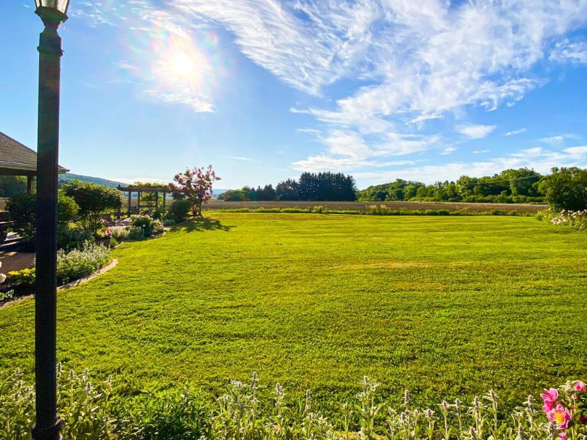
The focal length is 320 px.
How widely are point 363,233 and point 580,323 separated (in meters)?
10.9

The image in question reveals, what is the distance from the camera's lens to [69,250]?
10.0 meters

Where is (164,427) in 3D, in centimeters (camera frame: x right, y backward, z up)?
(-86, -237, -140)

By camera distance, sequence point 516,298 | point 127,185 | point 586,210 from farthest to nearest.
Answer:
point 127,185, point 586,210, point 516,298

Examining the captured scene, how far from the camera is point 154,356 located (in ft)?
13.6

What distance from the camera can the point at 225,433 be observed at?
221 cm

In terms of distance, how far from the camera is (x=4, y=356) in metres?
4.12

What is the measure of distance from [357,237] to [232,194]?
37.3 m

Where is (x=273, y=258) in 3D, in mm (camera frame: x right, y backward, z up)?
(-542, -9786, -1097)

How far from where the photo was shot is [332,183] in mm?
56182

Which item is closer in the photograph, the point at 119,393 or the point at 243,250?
the point at 119,393

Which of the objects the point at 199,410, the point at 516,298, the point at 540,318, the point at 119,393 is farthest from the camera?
the point at 516,298

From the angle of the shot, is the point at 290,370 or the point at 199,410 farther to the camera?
the point at 290,370

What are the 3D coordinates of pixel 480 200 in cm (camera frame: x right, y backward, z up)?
(2550, -4105, 279)

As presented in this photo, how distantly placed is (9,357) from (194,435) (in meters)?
3.17

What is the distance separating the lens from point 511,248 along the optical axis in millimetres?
10468

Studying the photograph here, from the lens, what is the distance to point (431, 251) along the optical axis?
10430mm

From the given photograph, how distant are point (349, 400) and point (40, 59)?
12.0 ft

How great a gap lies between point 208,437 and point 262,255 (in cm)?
786

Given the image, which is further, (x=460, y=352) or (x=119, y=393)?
(x=460, y=352)

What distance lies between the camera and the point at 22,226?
11.7m

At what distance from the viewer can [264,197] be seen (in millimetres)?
54044

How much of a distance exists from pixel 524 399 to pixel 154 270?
25.5 feet
